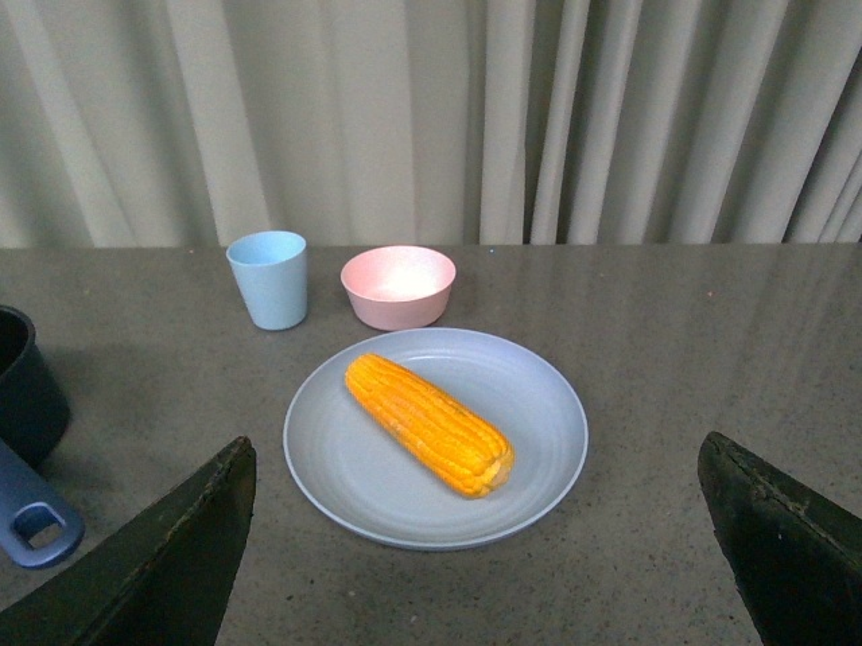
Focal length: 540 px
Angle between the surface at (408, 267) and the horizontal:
59 degrees
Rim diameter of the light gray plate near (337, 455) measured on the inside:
21.3 cm
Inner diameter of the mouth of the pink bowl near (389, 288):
10.9 cm
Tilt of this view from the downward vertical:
57 degrees
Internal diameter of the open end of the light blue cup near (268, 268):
7.0 cm
